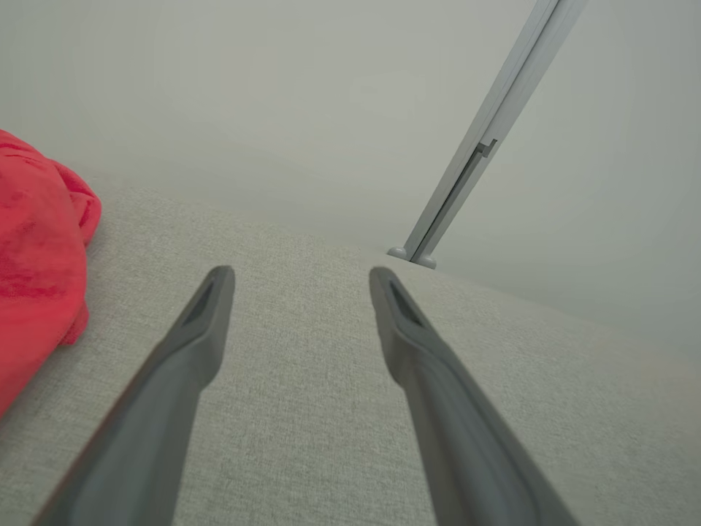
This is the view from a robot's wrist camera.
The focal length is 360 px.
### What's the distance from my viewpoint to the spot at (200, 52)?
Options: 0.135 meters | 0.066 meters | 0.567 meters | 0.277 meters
0.567 meters

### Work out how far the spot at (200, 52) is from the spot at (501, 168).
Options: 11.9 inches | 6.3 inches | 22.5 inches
22.5 inches

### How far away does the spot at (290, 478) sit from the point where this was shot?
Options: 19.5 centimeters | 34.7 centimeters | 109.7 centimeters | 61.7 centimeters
19.5 centimeters

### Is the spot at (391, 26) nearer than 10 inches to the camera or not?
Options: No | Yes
No

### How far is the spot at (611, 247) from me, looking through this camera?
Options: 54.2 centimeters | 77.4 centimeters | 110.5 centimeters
77.4 centimeters

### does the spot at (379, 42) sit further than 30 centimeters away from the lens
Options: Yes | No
Yes

